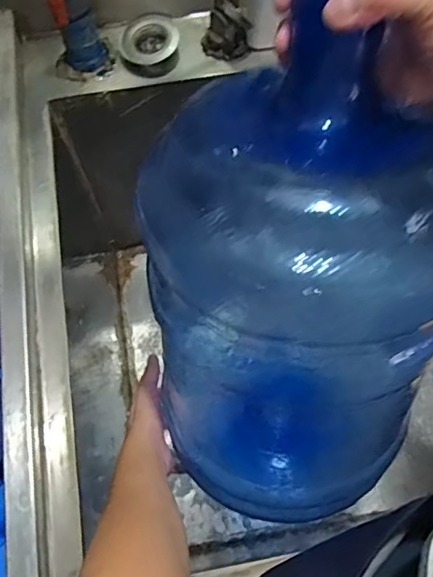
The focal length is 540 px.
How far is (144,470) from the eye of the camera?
0.467 metres

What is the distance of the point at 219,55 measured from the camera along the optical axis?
0.641 meters

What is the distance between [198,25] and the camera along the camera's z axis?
0.664 m

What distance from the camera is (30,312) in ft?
1.671

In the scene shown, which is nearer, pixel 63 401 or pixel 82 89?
pixel 63 401

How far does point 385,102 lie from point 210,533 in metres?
0.648

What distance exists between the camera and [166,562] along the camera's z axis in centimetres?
37.7

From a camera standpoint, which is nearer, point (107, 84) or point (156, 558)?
point (156, 558)

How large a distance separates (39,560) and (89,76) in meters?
0.503

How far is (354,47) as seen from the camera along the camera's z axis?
0.326 m

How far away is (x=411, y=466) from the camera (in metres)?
0.820

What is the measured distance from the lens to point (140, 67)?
0.639m

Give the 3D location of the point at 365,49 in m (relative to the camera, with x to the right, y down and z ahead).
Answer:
(0.091, -0.146, 0.329)

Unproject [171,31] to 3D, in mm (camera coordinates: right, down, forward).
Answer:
(-52, -299, 629)

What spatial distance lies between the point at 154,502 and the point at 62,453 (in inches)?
3.79

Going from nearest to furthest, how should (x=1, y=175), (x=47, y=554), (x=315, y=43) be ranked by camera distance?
(x=315, y=43) → (x=47, y=554) → (x=1, y=175)

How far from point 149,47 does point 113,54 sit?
4.3 cm

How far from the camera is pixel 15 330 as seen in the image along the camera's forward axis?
482 mm

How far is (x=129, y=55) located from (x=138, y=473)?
0.465 m

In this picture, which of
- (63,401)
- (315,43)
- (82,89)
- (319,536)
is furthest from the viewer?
(319,536)

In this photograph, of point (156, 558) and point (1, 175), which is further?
point (1, 175)

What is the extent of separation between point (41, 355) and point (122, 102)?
319 millimetres

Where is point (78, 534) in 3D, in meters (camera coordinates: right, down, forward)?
(-0.114, 0.203, 0.444)
